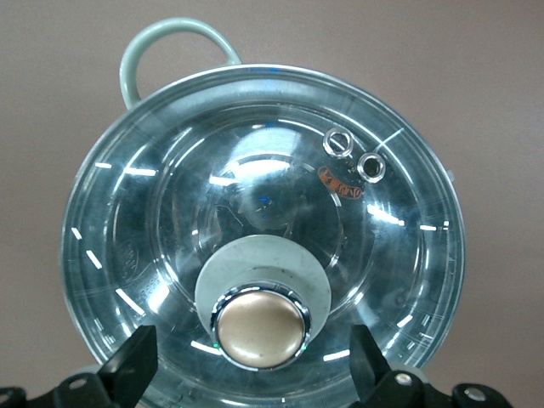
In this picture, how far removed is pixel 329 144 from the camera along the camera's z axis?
20.9cm

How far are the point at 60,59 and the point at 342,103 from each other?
0.266 metres

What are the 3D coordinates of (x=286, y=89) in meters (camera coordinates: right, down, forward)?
(0.007, -0.065, 0.182)

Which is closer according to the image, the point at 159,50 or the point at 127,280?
the point at 127,280

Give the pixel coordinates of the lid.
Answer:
(255,162)

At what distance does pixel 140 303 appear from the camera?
0.770ft

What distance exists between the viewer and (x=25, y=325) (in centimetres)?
35.2

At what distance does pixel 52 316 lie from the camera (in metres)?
0.350

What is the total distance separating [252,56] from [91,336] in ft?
0.834

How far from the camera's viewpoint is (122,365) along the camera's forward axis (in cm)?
11.6

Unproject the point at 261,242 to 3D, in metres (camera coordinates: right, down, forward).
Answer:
(-0.007, 0.017, 0.162)

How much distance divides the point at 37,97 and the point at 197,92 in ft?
0.707

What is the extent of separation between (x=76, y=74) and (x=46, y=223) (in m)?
0.149

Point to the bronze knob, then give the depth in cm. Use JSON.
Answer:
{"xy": [259, 329], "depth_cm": 14.3}

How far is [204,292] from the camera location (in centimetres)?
16.2

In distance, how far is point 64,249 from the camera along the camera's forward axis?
195mm

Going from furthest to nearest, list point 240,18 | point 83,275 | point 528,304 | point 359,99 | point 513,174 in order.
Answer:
point 528,304, point 513,174, point 240,18, point 83,275, point 359,99

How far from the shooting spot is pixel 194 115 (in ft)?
0.634

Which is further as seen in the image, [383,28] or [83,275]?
[383,28]
